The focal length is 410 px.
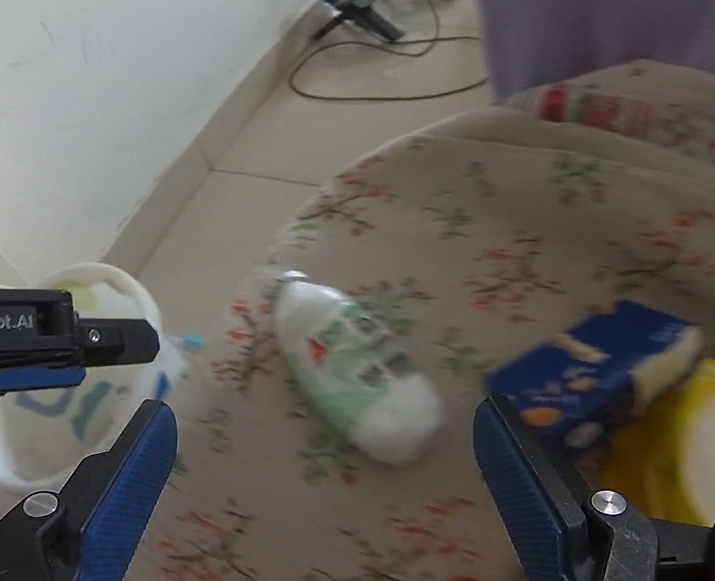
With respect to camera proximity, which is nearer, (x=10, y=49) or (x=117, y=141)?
(x=10, y=49)

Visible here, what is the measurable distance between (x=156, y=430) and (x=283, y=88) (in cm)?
103.8

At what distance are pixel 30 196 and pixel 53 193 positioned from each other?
0.133ft

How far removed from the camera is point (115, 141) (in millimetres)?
579

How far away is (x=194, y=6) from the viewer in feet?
2.036

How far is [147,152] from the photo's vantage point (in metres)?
0.650

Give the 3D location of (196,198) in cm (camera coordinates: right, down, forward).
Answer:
(-33.1, -18.7, 81.7)

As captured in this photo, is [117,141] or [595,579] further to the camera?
[117,141]

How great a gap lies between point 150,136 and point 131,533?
728 mm

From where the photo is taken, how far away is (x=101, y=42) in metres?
0.483

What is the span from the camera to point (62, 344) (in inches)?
5.55

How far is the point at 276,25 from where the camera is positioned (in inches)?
33.85

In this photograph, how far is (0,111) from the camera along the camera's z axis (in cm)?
37.3

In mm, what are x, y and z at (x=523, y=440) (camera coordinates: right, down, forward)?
(37, 34, 85)

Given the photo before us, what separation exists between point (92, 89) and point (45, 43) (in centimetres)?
11.4

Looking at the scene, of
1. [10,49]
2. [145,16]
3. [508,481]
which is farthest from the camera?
[145,16]

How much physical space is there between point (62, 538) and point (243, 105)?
0.942 metres

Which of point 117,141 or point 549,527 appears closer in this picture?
point 549,527

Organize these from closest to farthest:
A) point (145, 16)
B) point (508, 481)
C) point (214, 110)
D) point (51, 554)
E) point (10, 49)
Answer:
point (51, 554)
point (508, 481)
point (10, 49)
point (145, 16)
point (214, 110)

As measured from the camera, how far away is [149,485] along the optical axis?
3.36 inches

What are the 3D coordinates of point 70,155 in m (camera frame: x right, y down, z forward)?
(-0.428, -0.197, 0.505)

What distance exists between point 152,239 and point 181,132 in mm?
210

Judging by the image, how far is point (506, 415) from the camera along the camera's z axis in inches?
3.69
